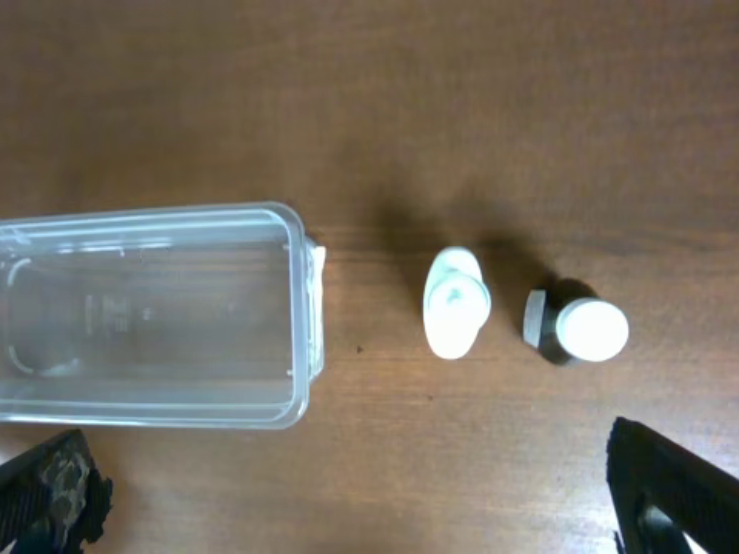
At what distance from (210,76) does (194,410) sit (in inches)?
10.53

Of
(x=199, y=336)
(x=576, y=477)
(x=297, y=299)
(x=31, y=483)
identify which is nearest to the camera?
(x=31, y=483)

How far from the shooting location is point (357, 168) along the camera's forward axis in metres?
0.383

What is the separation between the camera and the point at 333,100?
38.7 cm

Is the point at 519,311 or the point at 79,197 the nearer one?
the point at 519,311

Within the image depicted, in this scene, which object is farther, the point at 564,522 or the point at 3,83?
the point at 3,83

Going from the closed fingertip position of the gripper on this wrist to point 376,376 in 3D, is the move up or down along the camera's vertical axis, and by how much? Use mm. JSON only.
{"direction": "down", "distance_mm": 40}

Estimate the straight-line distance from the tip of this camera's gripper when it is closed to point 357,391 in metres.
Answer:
0.290

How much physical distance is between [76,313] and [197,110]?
20.4cm

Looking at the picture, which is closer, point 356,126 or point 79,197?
point 356,126

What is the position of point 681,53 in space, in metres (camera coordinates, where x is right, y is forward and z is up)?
(0.212, 0.355, 0.153)

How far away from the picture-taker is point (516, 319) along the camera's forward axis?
0.366 m

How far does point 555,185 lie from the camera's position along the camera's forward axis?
0.364 metres

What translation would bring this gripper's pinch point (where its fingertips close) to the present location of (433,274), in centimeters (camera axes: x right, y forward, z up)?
(4.2, 18.0, 3.6)

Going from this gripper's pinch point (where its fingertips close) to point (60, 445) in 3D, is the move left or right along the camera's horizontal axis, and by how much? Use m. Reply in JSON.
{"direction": "left", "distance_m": 0.045}

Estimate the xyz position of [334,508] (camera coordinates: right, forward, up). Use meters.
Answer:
(-0.027, 0.381, -0.177)

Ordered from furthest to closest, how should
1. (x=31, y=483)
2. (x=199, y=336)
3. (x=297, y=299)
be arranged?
(x=199, y=336)
(x=297, y=299)
(x=31, y=483)

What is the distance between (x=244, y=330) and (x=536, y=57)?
298 mm

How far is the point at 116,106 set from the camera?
413 mm

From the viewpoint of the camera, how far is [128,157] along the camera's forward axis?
1.345ft

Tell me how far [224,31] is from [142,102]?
0.091 m

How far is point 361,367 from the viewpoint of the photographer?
380 millimetres

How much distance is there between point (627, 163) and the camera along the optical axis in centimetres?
35.8

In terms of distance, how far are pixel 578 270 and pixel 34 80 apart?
484 mm

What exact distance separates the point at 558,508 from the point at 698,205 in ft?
0.751

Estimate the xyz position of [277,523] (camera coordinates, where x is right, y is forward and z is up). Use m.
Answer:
(-0.072, 0.387, -0.194)

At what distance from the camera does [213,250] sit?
396 millimetres
